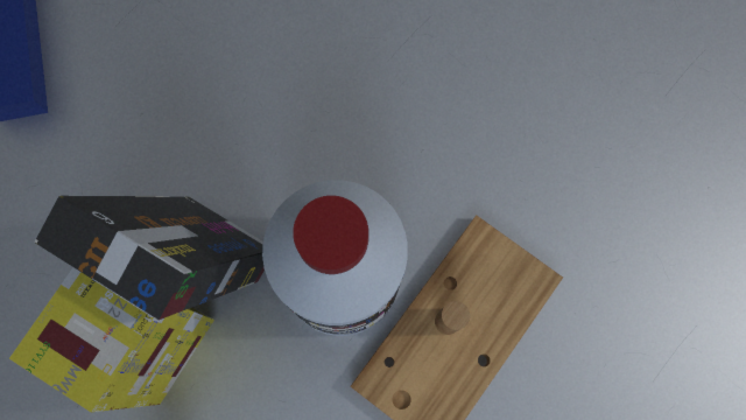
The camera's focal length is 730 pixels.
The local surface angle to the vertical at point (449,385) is 90°.
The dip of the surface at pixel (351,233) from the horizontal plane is 0°.
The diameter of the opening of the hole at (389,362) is 0.6 cm.
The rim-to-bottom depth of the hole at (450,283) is 0.3 cm.
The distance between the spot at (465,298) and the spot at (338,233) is 13.8 cm.
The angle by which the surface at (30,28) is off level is 89°.
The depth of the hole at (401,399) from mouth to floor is 0.4 cm.
